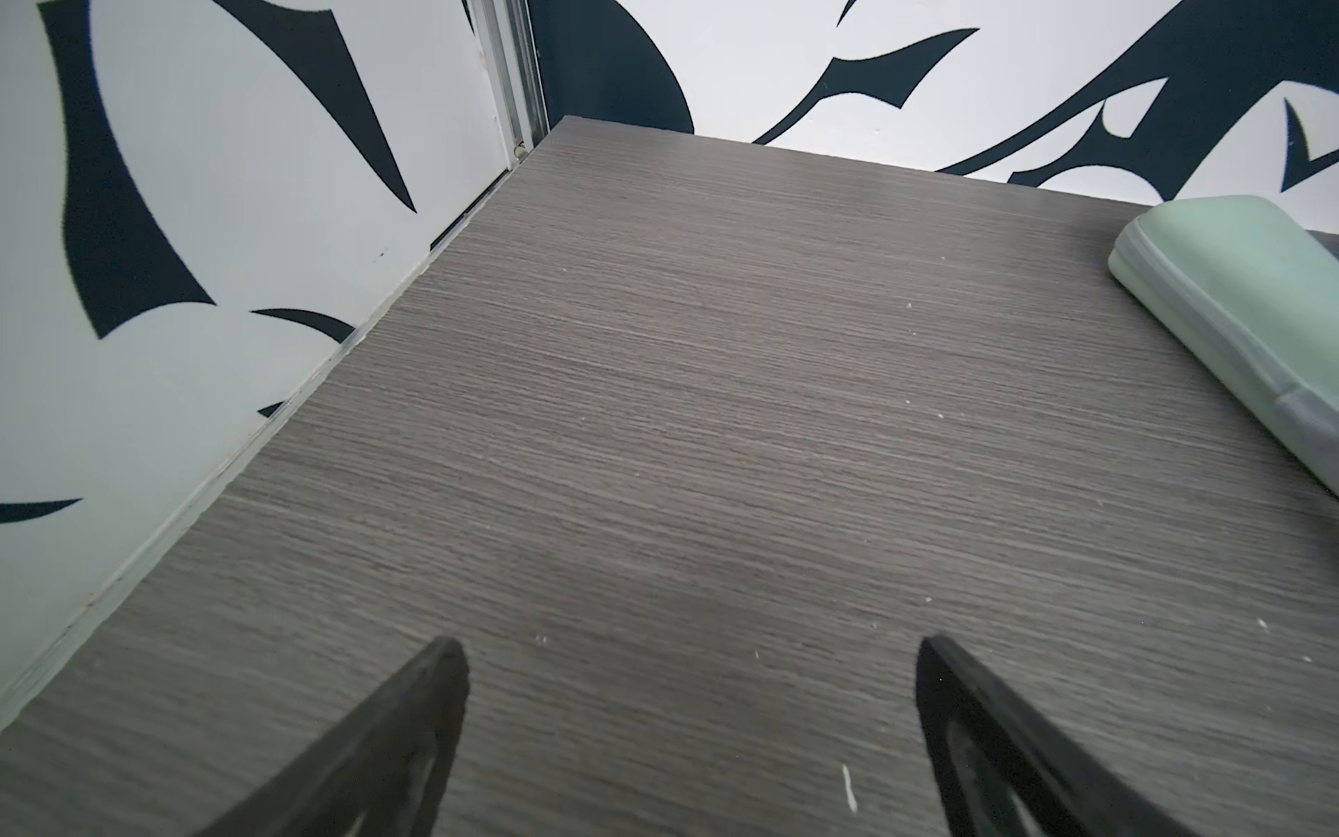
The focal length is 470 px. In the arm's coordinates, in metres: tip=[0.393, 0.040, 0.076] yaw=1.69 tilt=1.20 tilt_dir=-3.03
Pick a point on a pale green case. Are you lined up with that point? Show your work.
Pale green case: pixel (1220, 266)
Going straight down, the gripper lands at: (670, 735)
Error right in the image: about 0.282 m
Error up in the image: about 0.183 m
Image right, in the arm's axes = (cos(yaw), sin(yaw)) = (cos(1.69), sin(1.69)) = (-0.119, 0.993)
Image up, in the arm's axes = (-sin(yaw), cos(yaw)) = (-0.993, -0.119)
Move = error right * image right + error up * image up = 0.282 * (-0.119, 0.993) + 0.183 * (-0.993, -0.119) = (-0.215, 0.258) m
Goal = tip + move = (0.393, 0.040) + (-0.215, 0.258) = (0.178, 0.298) m
Distance to move = sqrt((-0.215)^2 + 0.258^2) = 0.336 m
Lined up (within 0.02 m)? 0.336 >= 0.02, so no
